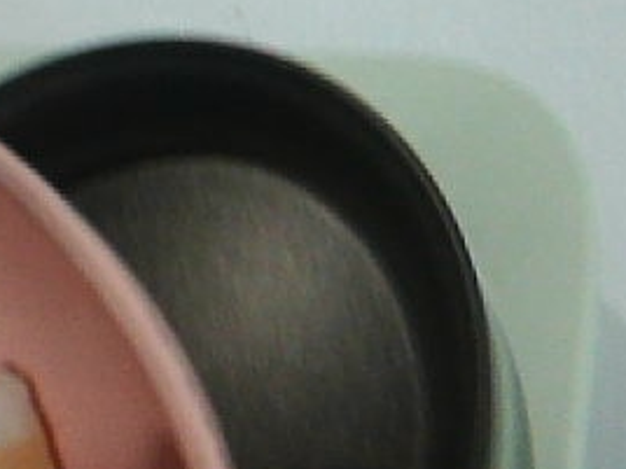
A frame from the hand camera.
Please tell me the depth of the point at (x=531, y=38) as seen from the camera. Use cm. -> About 32.2 cm.
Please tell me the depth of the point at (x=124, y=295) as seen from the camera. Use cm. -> About 10.3 cm.
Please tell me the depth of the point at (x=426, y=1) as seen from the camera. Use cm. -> About 33.3 cm.
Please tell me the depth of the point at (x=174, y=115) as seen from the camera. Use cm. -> About 26.4 cm.
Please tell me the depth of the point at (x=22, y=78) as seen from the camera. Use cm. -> About 26.4 cm.
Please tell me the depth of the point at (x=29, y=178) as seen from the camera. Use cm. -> About 10.6 cm.
